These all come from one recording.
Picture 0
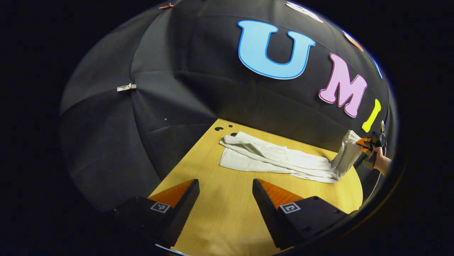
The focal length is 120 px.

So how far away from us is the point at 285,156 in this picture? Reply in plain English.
The point at 285,156 is at a depth of 0.473 m.
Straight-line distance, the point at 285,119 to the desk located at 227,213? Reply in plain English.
The direct distance between the point at 285,119 and the desk located at 227,213 works out to 0.541 m.
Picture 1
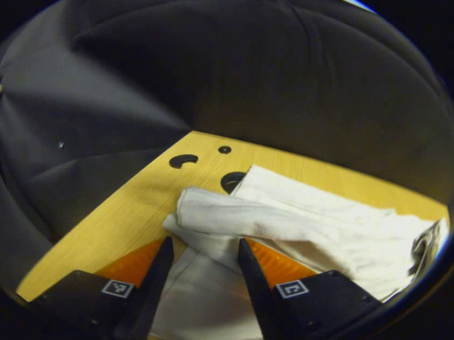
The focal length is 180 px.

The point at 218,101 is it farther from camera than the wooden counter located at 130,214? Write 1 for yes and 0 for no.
1
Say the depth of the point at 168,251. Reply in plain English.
Seen from the camera, the point at 168,251 lies at a depth of 0.118 m.
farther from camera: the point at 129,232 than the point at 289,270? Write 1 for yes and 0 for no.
1
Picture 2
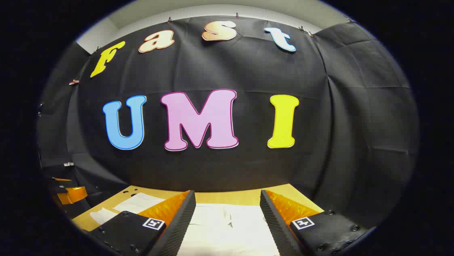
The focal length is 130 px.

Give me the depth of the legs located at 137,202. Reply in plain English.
The distance from the camera to the legs located at 137,202 comes out to 0.421 m.
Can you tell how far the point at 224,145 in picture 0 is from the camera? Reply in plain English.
From where the picture was taken, the point at 224,145 in picture 0 is about 0.479 m away.
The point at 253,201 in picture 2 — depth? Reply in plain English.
From the look of it, the point at 253,201 in picture 2 is 0.516 m from the camera.
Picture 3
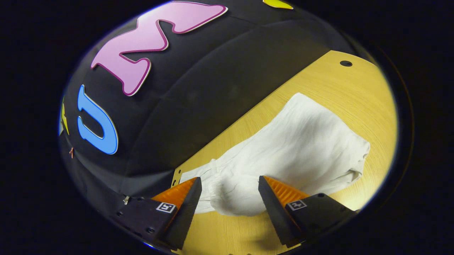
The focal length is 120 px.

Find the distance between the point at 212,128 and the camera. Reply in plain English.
Relative to the camera, the point at 212,128 sits at a depth of 0.390 m.
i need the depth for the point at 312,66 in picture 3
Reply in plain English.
The image puts the point at 312,66 in picture 3 at a depth of 0.247 m.
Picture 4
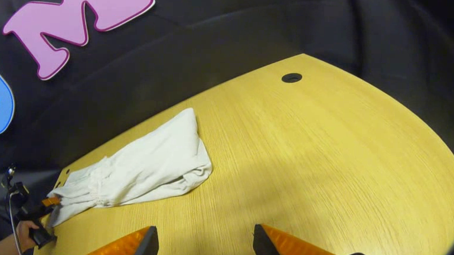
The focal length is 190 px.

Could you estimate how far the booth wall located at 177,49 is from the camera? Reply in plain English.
The z-distance from the camera to the booth wall located at 177,49 is 0.440 m.
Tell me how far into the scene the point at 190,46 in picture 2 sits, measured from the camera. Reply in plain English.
The distance from the camera to the point at 190,46 in picture 2 is 0.523 m.
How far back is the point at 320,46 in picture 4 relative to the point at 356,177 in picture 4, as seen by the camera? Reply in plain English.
The point at 320,46 in picture 4 is farther from the camera than the point at 356,177 in picture 4 by 0.315 m.
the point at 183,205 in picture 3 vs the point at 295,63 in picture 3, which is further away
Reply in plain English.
Checking the point at 183,205 in picture 3 against the point at 295,63 in picture 3, the farther from the camera turns out to be the point at 295,63 in picture 3.
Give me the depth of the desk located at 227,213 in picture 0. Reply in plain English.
The distance from the camera to the desk located at 227,213 in picture 0 is 0.218 m.
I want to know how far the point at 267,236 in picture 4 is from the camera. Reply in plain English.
The z-distance from the camera to the point at 267,236 in picture 4 is 0.113 m.
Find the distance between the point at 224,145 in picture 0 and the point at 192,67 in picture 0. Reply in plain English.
Straight-line distance, the point at 224,145 in picture 0 to the point at 192,67 in picture 0: 0.442 m.
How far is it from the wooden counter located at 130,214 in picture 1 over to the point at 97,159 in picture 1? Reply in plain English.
The wooden counter located at 130,214 in picture 1 and the point at 97,159 in picture 1 sit about 0.267 m from each other.
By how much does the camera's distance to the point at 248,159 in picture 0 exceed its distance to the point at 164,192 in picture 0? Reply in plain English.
Relative to the point at 164,192 in picture 0, the point at 248,159 in picture 0 is further back by 0.328 m.
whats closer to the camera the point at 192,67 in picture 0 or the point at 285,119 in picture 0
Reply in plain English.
Of the point at 192,67 in picture 0 and the point at 285,119 in picture 0, the camera is closer to the point at 192,67 in picture 0.
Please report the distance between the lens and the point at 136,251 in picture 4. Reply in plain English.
The point at 136,251 in picture 4 sits 0.085 m from the camera.
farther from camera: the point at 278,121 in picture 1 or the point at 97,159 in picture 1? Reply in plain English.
Of the point at 278,121 in picture 1 and the point at 97,159 in picture 1, the one sitting further away is the point at 97,159 in picture 1.
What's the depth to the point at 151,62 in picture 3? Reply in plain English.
The distance between the lens and the point at 151,62 in picture 3 is 0.184 m.
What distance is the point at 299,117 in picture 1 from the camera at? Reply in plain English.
From the lens, the point at 299,117 in picture 1 is about 0.254 m away.
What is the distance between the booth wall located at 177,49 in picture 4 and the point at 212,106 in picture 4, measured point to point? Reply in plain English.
The distance separating the booth wall located at 177,49 in picture 4 and the point at 212,106 in picture 4 is roughly 0.195 m.
